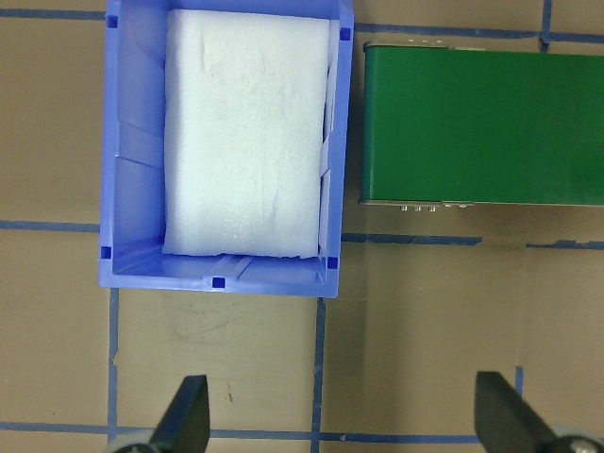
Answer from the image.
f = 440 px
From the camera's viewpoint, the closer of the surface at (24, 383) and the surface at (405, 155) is the surface at (405, 155).
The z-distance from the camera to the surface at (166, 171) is 47.5 cm.
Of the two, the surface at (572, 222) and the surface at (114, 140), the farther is the surface at (572, 222).
